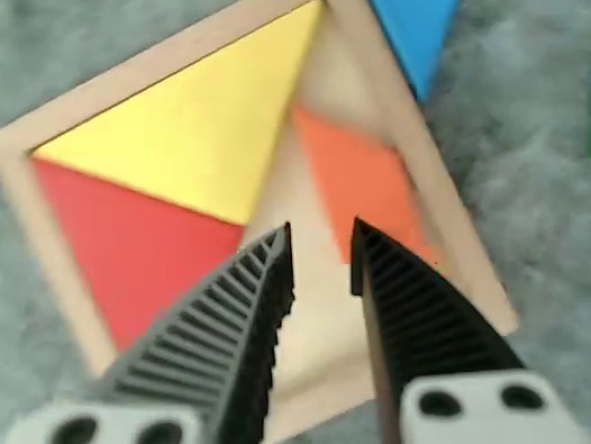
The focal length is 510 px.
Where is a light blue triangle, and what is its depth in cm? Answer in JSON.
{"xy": [416, 2], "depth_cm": 13.8}
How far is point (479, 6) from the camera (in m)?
0.14
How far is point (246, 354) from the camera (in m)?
0.09
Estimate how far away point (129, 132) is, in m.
0.15
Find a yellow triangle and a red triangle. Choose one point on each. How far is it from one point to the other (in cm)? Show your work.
Yellow triangle: at (189, 143), depth: about 14.8 cm
Red triangle: at (141, 247), depth: about 15.1 cm
Offset across the image: about 3.4 cm
Depth offset = 15.1 - 14.8 = 0.3 cm
Total distance = sqrt(offset across the image^2 + depth offset^2) = sqrt(3.4^2 + 0.3^2) = 3.4 cm
